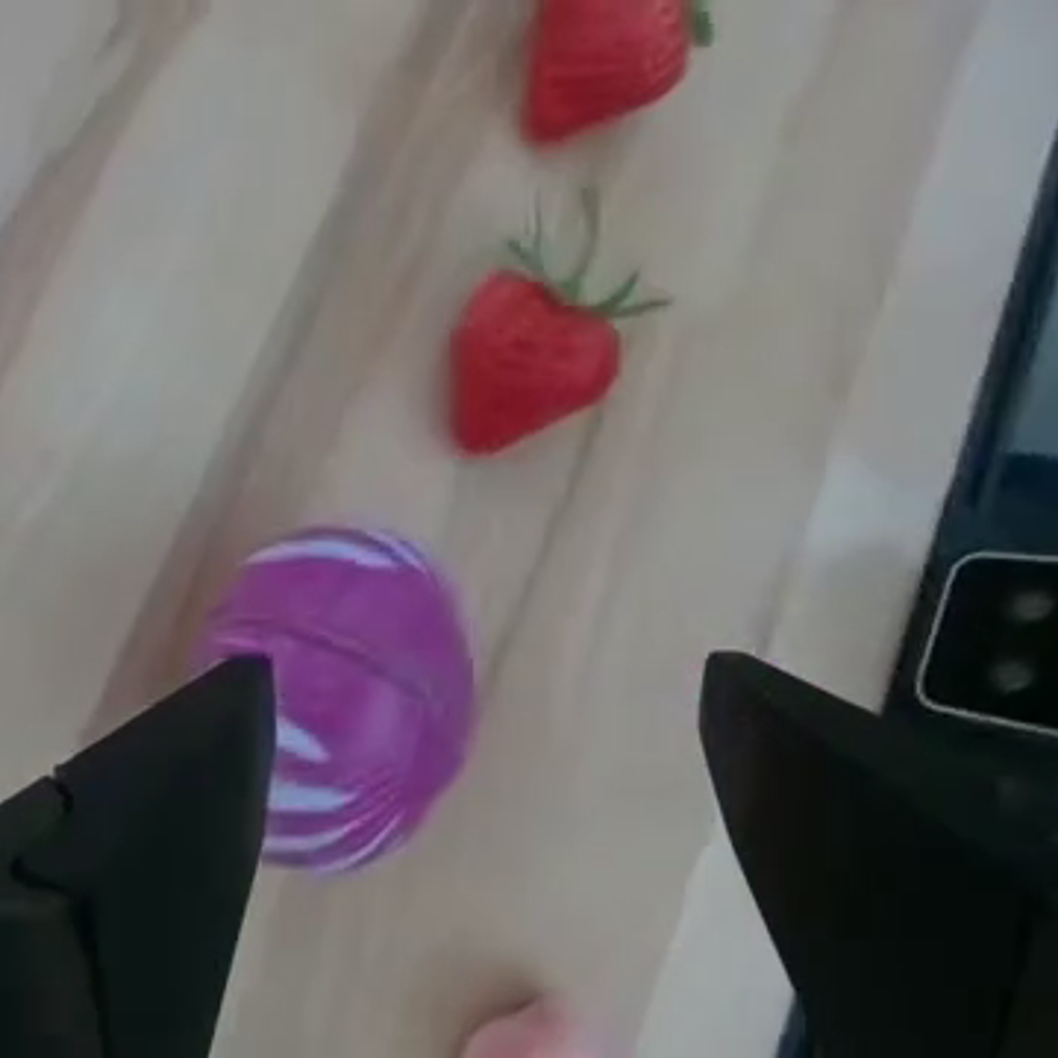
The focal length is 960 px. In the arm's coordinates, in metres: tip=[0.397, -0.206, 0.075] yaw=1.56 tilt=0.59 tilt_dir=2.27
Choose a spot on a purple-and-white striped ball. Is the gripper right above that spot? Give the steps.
Purple-and-white striped ball: pixel (339, 601)
Going straight down, the gripper lands at: (363, 669)
Gap right in the picture ≈ -0.002 m
Gap up in the picture ≈ 0.010 m
Picture right, in the arm's axes = (cos(yaw), sin(yaw)) = (cos(1.56), sin(1.56)) = (0.011, 1.000)
Picture up, in the arm's axes = (-sin(yaw), cos(yaw)) = (-1.000, 0.011)
Move = gap right · picture right + gap up · picture up = -0.002 · (0.011, 1.000) + 0.010 · (-1.000, 0.011) = (-0.010, -0.002) m
Target = tip + move = (0.397, -0.206) + (-0.010, -0.002) = (0.387, -0.208) m
Distance to move = √((-0.010)² + (-0.002)²) = 0.010 m
Lined up (within 0.02 m)? 0.010 < 0.02, so yes
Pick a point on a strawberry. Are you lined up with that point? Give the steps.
Strawberry: pixel (609, 63)
Going straight down, the gripper lands at: (363, 669)
Gap right in the picture ≈ 0.059 m
Gap up in the picture ≈ 0.113 m
Picture right, in the arm's axes = (cos(yaw), sin(yaw)) = (cos(1.56), sin(1.56)) = (0.011, 1.000)
Picture up, in the arm's axes = (-sin(yaw), cos(yaw)) = (-1.000, 0.011)
Move = gap right · picture right + gap up · picture up = 0.059 · (0.011, 1.000) + 0.113 · (-1.000, 0.011) = (-0.112, 0.060) m
Target = tip + move = (0.397, -0.206) + (-0.112, 0.060) = (0.285, -0.146) m
Distance to move = √((-0.112)² + 0.060²) = 0.127 m
Lined up (within 0.02 m)? 0.127 ≥ 0.02, so no
